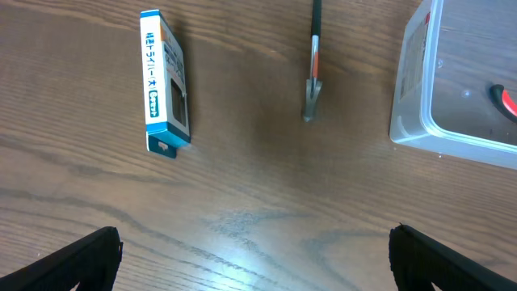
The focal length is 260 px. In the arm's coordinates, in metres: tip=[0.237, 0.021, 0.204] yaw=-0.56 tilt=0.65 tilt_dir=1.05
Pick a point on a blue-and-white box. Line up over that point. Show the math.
Blue-and-white box: at (167, 129)
Where the gripper would land: (264, 209)
Error right in the image ≈ -0.092 m
Error up in the image ≈ 0.076 m
Image right, in the arm's axes = (cos(yaw), sin(yaw)) = (cos(-0.56), sin(-0.56)) = (0.847, -0.531)
Image up, in the arm's axes = (-sin(yaw), cos(yaw)) = (0.531, 0.847)
Move = error right * image right + error up * image up = -0.092 * (0.847, -0.531) + 0.076 * (0.531, 0.847) = (-0.038, 0.113) m
Goal = tip + move = (0.237, 0.021) + (-0.038, 0.113) = (0.199, 0.134) m
Length of the move = sqrt((-0.038)^2 + 0.113^2) = 0.119 m
Already lined up (within 0.02 m)? 0.119 >= 0.02, so no
